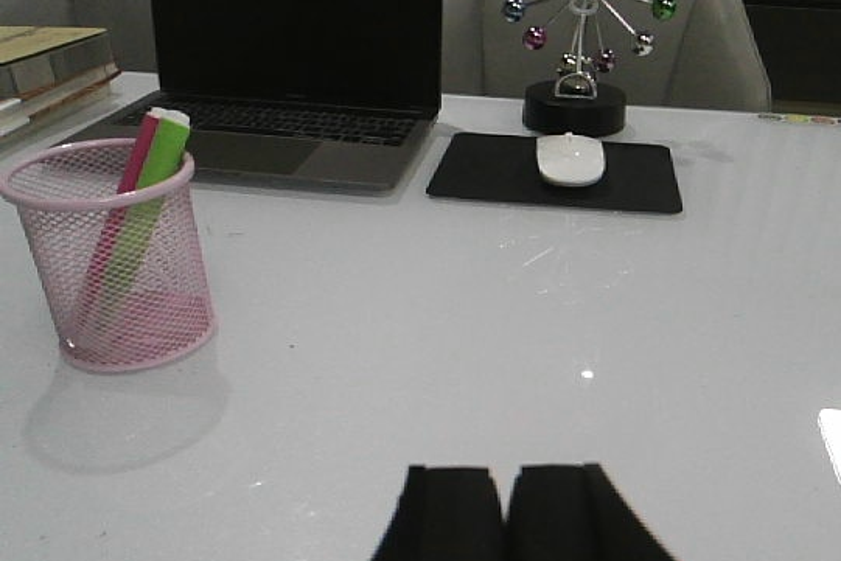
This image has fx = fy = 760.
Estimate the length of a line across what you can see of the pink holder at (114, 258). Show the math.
Real size ≈ 13.0 cm
Edges: (89, 142), (168, 363)
Size in the image = √((168 − 89)² + (363 − 142)²) = 235 px
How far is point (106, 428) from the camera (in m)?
0.37
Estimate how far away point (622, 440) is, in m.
0.37
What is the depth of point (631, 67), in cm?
97.0
